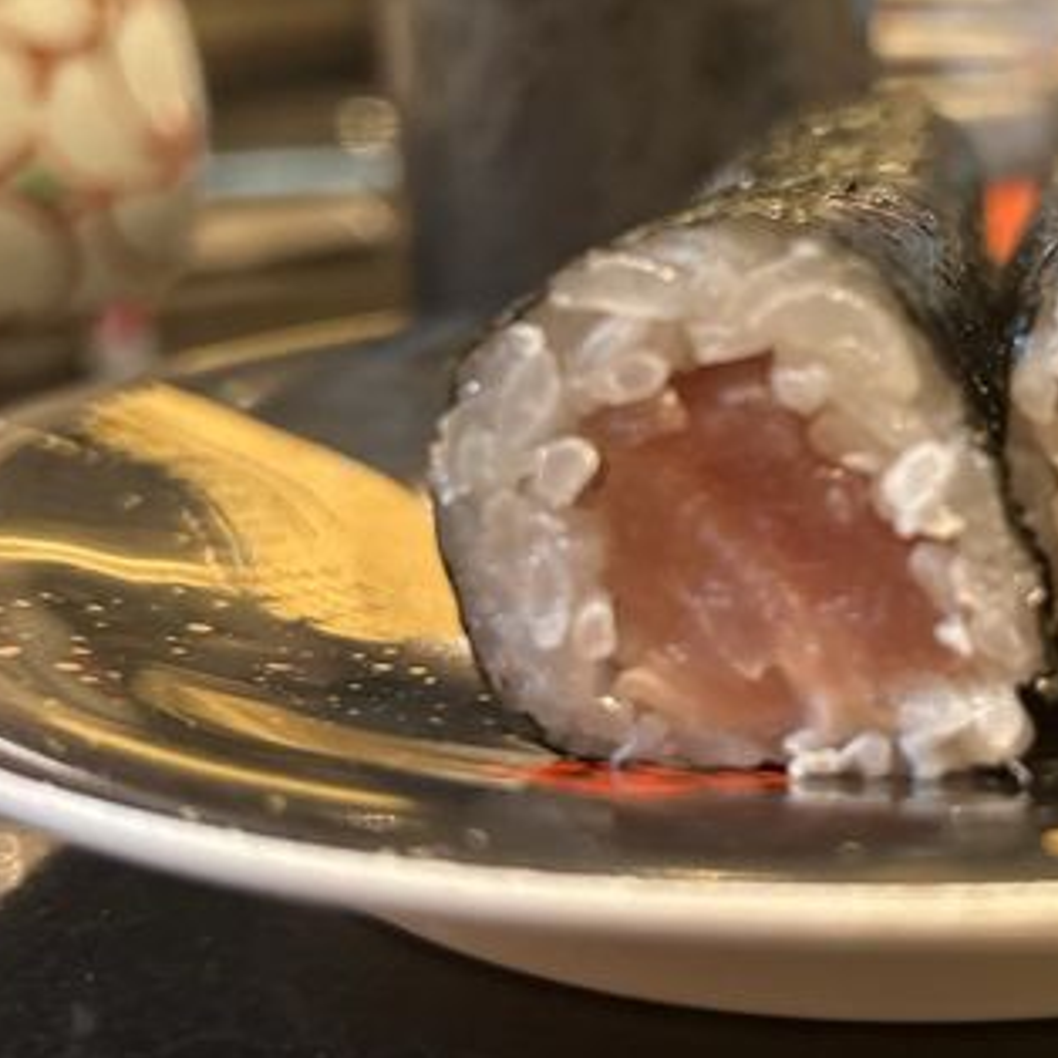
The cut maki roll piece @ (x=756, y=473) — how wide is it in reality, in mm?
31 millimeters
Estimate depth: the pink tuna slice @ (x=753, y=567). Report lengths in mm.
184 millimeters
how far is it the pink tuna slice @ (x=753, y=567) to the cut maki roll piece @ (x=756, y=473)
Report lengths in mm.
5 millimeters
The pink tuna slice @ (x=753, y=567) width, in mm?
16 millimeters
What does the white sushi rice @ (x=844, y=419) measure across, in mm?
29 millimeters
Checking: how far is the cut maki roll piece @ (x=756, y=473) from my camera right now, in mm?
184 millimeters
